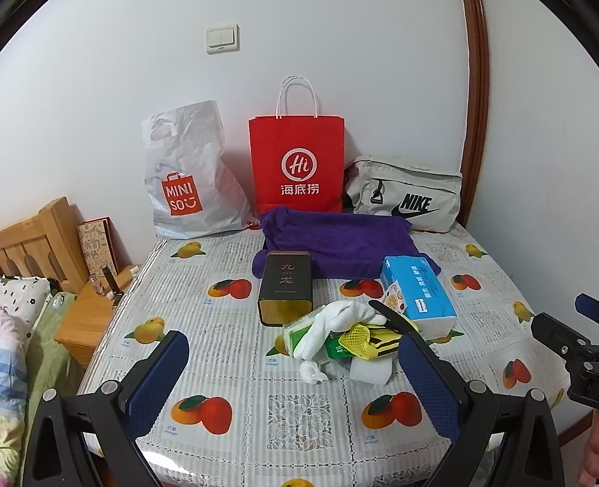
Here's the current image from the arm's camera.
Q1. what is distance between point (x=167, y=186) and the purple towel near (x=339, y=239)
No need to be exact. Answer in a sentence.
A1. It comes to 42 centimetres.

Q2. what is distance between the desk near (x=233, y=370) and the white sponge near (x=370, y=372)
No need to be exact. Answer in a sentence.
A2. It comes to 18 centimetres.

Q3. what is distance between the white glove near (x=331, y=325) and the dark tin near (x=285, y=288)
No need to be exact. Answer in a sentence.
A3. It comes to 11 centimetres.

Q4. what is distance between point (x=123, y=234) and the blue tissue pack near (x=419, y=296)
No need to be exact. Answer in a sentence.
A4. It comes to 92 centimetres.

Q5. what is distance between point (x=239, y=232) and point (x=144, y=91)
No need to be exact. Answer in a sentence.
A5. It comes to 53 centimetres.

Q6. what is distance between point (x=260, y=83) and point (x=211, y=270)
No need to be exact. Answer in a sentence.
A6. It comes to 50 centimetres.

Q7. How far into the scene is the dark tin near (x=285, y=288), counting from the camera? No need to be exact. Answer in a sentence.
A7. I'd estimate 37 centimetres.

